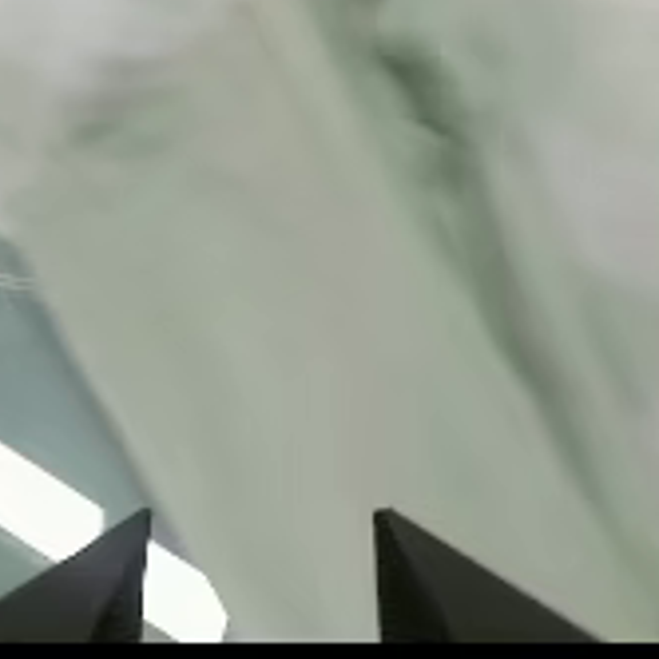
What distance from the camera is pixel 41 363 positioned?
0.454 m

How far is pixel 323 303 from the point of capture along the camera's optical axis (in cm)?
36.2

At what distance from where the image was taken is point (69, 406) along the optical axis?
0.448 meters

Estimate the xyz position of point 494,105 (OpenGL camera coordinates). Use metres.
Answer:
(0.055, 0.075, -0.314)

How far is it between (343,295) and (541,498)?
4.13 inches

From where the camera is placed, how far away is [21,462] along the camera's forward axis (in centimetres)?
47.2

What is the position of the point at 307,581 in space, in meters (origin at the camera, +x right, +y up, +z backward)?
(-0.009, -0.107, -0.384)

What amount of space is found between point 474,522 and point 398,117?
5.98 inches

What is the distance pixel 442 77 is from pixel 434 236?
0.183 ft

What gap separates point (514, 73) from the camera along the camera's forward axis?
1.014ft

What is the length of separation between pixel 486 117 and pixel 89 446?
0.826 feet

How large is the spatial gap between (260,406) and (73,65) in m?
0.182

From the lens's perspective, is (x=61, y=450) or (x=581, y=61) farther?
(x=61, y=450)

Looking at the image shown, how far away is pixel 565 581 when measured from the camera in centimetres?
32.5

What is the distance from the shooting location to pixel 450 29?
31.9cm

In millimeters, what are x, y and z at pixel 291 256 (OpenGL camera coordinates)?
(-15, 30, -367)

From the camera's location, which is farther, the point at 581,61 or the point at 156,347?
the point at 156,347

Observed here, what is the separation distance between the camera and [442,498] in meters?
0.346

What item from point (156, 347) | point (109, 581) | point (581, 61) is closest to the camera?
point (109, 581)

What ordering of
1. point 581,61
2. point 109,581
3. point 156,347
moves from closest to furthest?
point 109,581 → point 581,61 → point 156,347

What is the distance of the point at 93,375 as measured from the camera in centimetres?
43.3

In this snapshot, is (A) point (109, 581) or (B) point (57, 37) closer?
(A) point (109, 581)

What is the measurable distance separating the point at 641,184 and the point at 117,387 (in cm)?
25.0
